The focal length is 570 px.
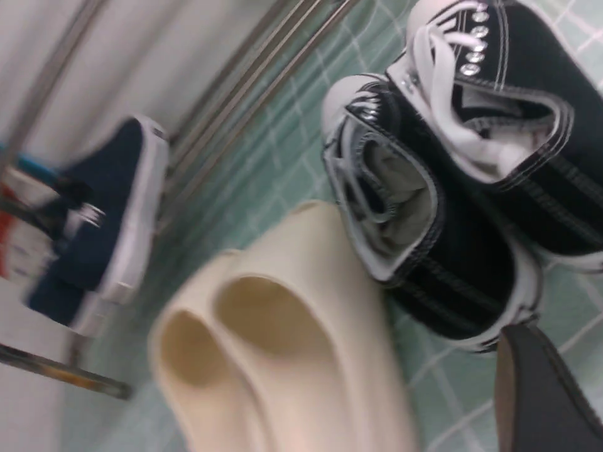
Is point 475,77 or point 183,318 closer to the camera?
point 475,77

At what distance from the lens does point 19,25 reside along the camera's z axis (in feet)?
2.377

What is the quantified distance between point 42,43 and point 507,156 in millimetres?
661

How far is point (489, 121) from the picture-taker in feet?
0.940

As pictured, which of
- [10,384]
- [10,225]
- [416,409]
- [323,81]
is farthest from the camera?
[10,384]

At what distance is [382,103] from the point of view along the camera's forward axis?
0.337m

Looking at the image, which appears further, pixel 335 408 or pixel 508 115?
pixel 335 408

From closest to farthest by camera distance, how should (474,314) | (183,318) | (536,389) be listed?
(536,389) → (474,314) → (183,318)

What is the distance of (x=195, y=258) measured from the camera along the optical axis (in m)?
0.656

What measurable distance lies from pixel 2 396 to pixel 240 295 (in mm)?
875

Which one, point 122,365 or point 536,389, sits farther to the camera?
point 122,365

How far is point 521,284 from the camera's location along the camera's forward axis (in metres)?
0.271

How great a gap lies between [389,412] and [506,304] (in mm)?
94

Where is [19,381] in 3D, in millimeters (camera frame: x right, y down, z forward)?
(-527, 292, 1107)

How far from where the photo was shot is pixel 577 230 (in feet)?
0.786

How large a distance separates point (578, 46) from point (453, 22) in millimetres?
77

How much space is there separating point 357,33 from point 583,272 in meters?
0.392

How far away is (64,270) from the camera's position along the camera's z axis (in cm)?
56.5

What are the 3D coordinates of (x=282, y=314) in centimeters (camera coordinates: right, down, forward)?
(-1.4, 6.6, 42.5)

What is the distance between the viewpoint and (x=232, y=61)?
2.596 feet

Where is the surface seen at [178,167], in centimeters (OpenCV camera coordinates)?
(-16.5, -7.8, 78.1)

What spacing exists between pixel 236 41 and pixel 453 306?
60.4 cm

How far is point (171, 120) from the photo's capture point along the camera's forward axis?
33.07 inches
